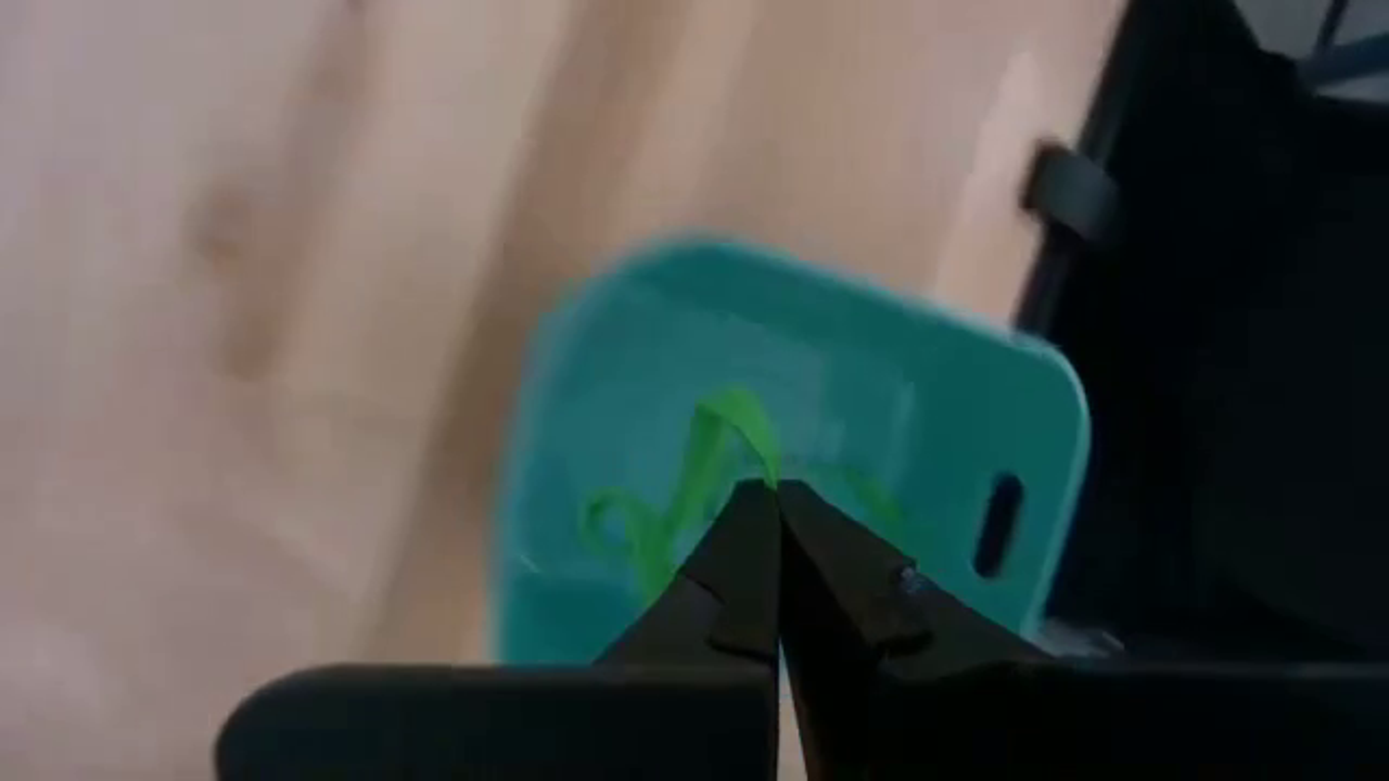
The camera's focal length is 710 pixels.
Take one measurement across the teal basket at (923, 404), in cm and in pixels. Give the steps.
Actual size: about 15.7 cm
Edge pixels: (509, 459), (1087, 422)
Size in the image = sqrt((1087 - 509)^2 + (459 - 422)^2) = 579 px
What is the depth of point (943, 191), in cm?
23.5
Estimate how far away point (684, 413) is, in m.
0.204
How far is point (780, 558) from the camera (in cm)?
8.2
